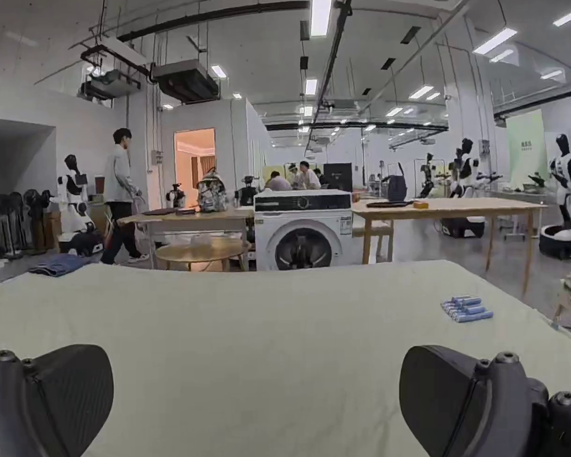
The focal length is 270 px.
the point at 355,133 or the point at 153,140 in front	the point at 153,140
the point at 139,27–the point at 153,140 distance	3.00 meters
the point at 340,281 z-depth	0.97 meters
deeper object, the point at 288,134 vs the point at 139,27	the point at 288,134
further back: the point at 447,89 or the point at 249,46	the point at 249,46
